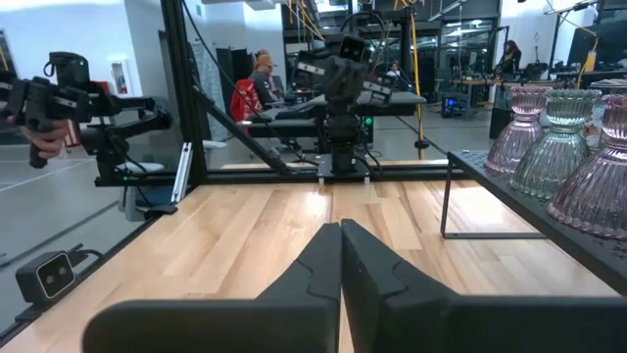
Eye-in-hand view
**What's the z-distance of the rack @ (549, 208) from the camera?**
10.1 inches

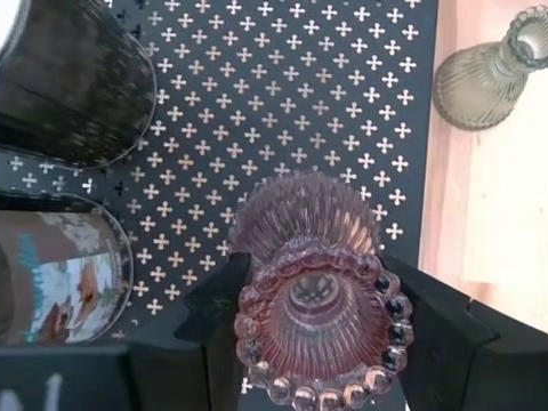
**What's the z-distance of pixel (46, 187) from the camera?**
7.5 inches

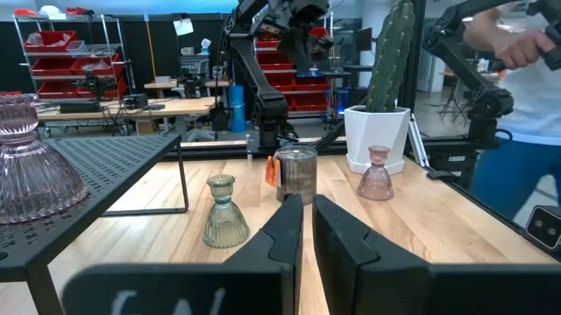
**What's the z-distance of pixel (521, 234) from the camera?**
16.0 inches

